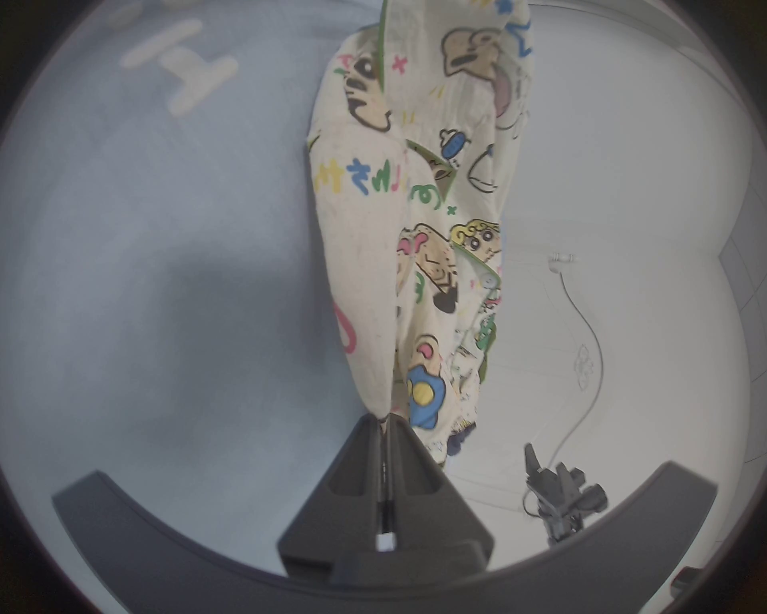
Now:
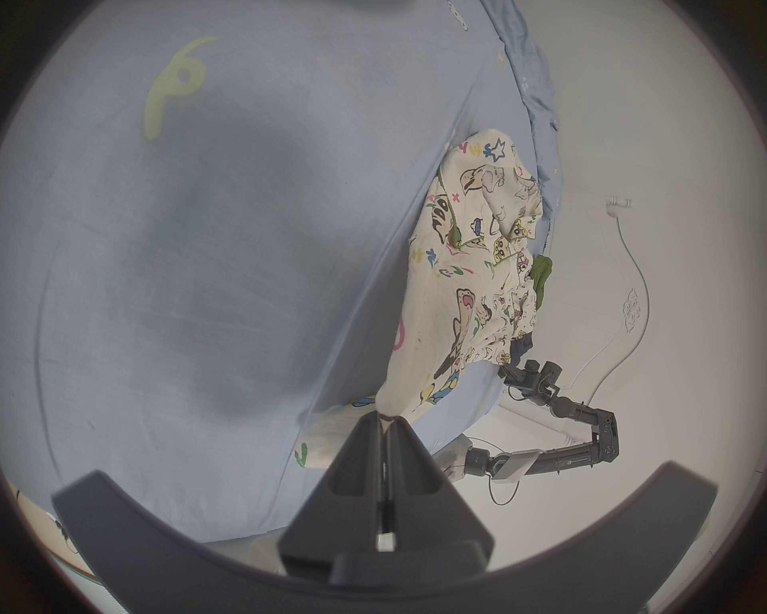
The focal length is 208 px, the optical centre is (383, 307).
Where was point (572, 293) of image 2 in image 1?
[517, 356]
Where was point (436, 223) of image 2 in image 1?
moved
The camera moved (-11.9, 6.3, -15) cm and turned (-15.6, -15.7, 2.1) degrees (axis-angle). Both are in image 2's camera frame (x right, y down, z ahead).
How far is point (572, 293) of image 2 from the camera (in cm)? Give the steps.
Match in image 1: (517, 356)
Lens distortion: too large to triangulate
Depth by eye ≈ 84.2 cm
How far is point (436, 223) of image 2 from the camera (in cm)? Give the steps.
Match in image 1: it moved, so can't triangulate
Depth by eye ≈ 14.0 cm
